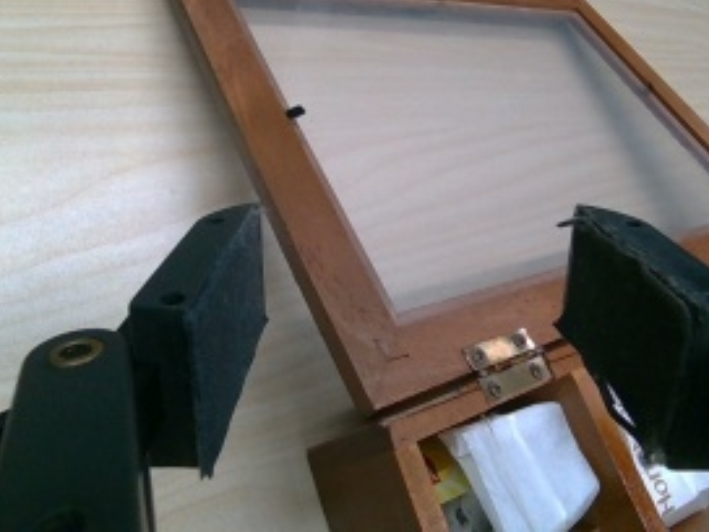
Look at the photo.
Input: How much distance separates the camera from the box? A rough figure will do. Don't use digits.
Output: twenty-seven centimetres
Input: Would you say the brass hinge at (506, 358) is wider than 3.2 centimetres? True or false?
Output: false
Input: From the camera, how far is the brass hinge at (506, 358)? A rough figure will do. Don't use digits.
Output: fifteen centimetres
